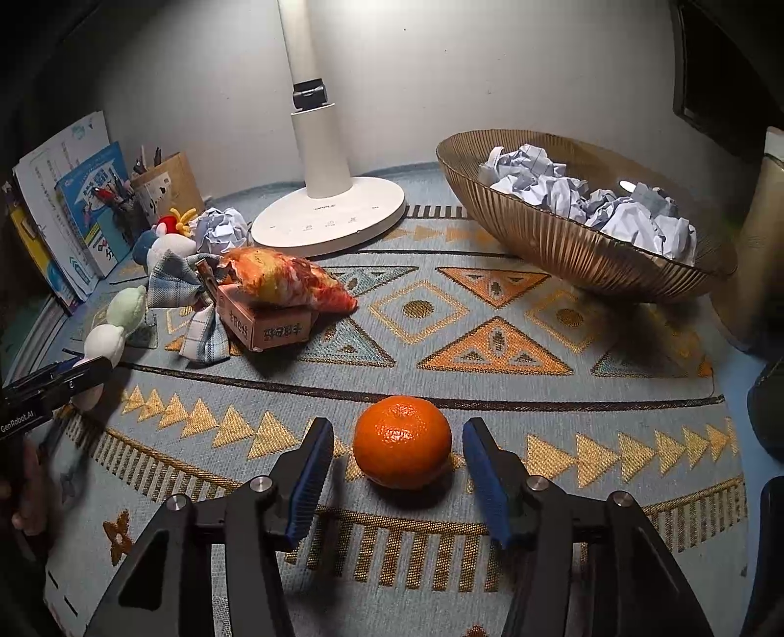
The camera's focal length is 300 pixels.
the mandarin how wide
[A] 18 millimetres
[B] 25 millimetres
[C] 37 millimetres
[C]
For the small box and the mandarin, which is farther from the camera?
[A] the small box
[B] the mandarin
[A]
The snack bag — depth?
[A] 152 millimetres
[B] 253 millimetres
[A]
